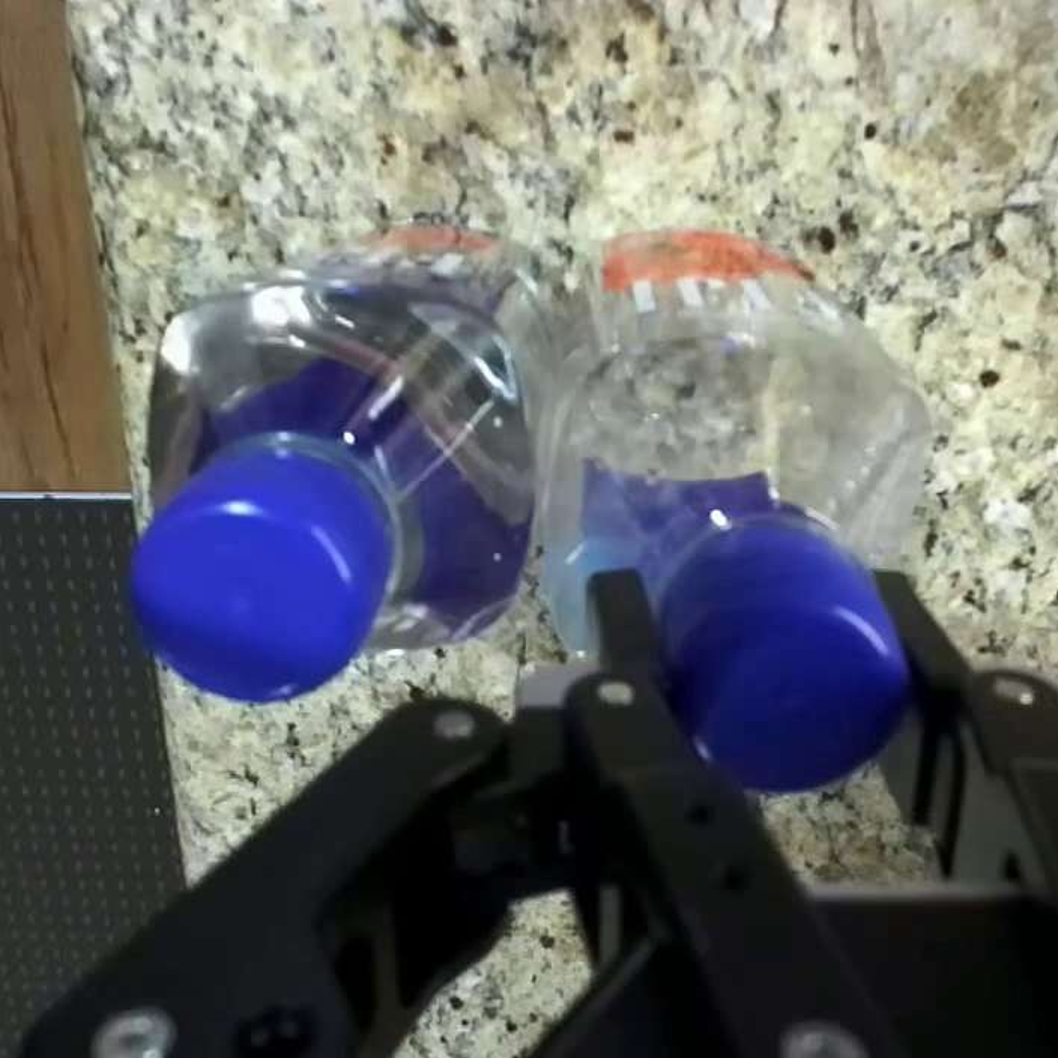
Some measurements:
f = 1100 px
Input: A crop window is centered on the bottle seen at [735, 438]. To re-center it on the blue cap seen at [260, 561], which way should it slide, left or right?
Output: left
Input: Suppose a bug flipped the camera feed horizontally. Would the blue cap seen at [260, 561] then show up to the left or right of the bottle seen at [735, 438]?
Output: right
